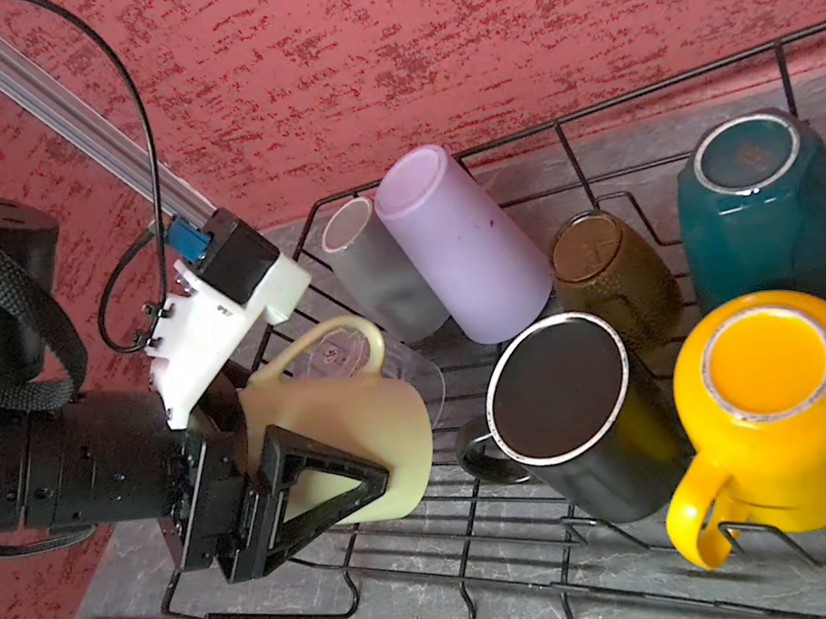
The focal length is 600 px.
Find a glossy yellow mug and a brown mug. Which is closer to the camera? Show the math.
Glossy yellow mug: pixel (775, 377), depth ≈ 24.4 cm
Brown mug: pixel (616, 281), depth ≈ 34.6 cm
Comparison: 24.4 < 34.6
Closer: glossy yellow mug
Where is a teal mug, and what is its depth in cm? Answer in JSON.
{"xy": [757, 179], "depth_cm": 27.3}
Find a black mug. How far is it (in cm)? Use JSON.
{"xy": [581, 421], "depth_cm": 28.3}
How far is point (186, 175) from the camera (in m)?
0.803
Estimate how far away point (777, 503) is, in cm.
26.5
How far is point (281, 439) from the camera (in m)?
0.267
